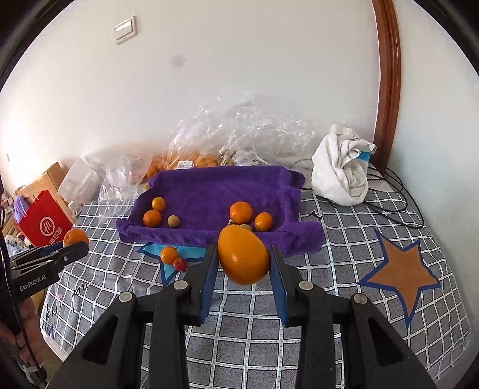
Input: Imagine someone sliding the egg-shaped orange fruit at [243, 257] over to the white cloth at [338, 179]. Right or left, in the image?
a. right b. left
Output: a
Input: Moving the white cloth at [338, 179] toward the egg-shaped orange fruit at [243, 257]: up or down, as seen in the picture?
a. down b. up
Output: a
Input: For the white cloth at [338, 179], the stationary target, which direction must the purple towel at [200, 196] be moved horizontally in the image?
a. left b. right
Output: b
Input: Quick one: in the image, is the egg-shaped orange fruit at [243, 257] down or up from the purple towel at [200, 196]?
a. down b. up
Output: a
